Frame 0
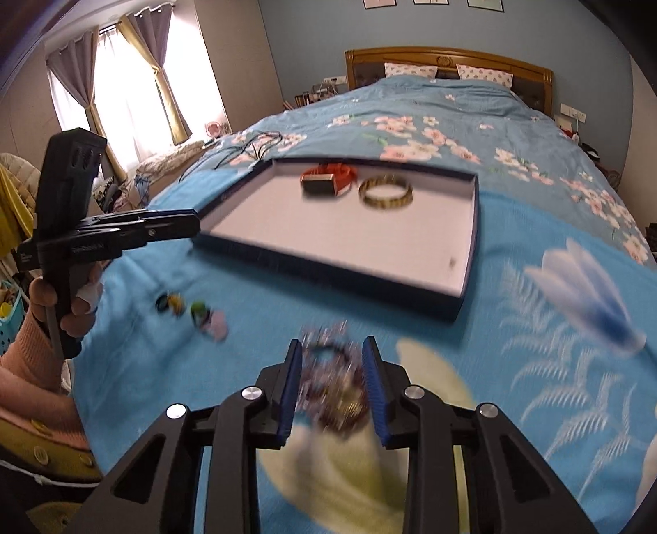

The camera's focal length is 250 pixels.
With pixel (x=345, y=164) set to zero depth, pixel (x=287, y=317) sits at -12.1 centimetres.
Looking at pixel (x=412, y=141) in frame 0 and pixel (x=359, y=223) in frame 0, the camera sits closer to pixel (x=359, y=223) in frame 0.
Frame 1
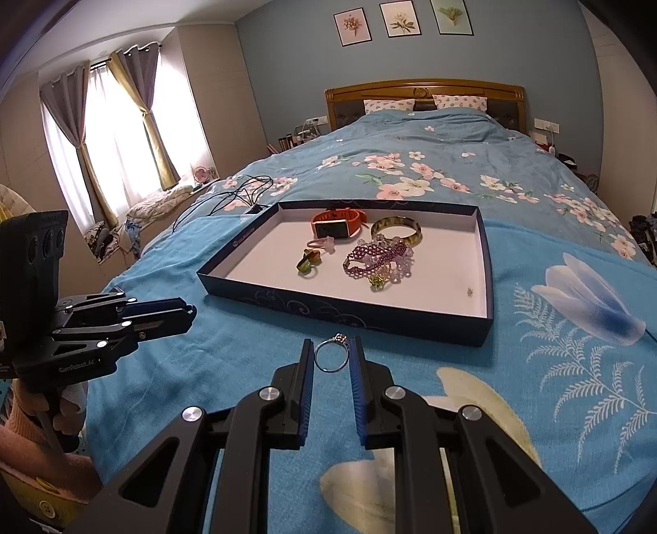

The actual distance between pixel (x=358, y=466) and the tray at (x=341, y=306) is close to 11.6 centimetres.
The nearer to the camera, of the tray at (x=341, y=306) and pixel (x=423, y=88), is the tray at (x=341, y=306).
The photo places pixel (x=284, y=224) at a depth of 38.2 centimetres.
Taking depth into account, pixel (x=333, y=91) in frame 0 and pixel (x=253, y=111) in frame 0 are 86.0 centimetres apart.
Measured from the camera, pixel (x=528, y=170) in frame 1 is 66.7 centimetres away.
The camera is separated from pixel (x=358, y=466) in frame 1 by 12.1 centimetres.
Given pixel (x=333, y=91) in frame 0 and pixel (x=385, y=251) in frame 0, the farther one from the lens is pixel (x=333, y=91) in frame 0.
